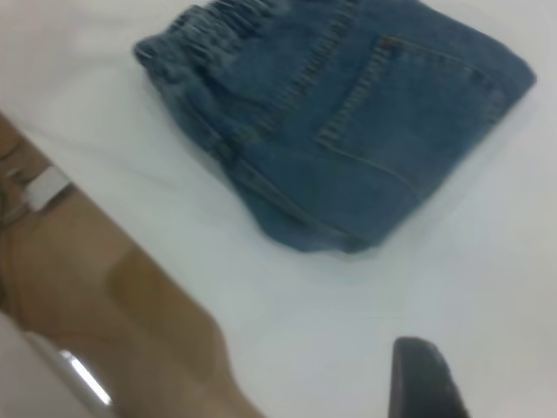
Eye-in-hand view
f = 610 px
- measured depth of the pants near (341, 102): 51.9 cm
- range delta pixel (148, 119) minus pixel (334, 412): 8.2 cm
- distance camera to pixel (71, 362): 44.7 cm
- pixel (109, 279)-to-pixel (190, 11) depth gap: 8.0 cm
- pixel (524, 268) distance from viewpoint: 47.6 cm
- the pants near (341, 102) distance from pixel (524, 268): 19.8 cm
